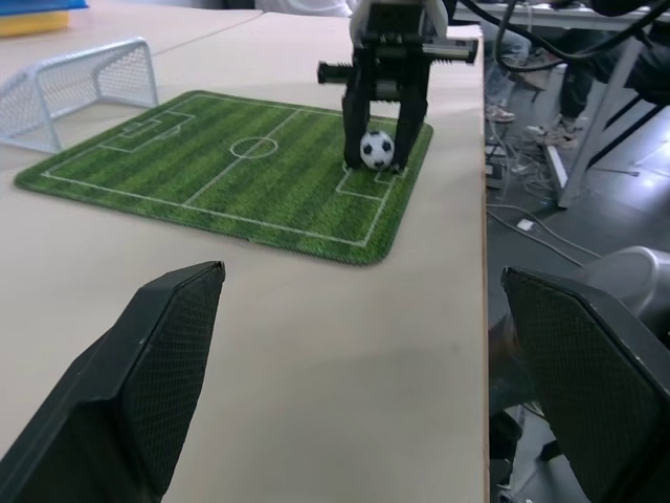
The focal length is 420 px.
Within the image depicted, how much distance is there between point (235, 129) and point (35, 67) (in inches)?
5.03

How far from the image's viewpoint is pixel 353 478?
0.116 m

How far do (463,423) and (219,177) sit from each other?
0.196m

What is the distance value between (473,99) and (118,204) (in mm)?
326

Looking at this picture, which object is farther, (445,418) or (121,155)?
(121,155)

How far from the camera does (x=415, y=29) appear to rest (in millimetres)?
249

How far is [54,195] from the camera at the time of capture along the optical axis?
0.776ft

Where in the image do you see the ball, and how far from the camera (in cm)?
(377, 150), 25.6 cm

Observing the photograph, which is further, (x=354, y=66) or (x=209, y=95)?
(x=209, y=95)

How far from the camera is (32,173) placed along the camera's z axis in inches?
9.99

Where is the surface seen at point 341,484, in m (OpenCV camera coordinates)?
(0.002, 0.065, 0.114)

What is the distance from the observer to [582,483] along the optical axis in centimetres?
7.1

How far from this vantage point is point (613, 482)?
0.211ft

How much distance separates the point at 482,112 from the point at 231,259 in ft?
0.915

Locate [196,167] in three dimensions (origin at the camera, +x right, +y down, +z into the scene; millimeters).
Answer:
(-89, -55, 266)

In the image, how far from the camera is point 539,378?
0.280 feet

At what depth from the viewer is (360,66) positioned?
249 millimetres

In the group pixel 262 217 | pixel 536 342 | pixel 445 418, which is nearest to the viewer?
pixel 536 342
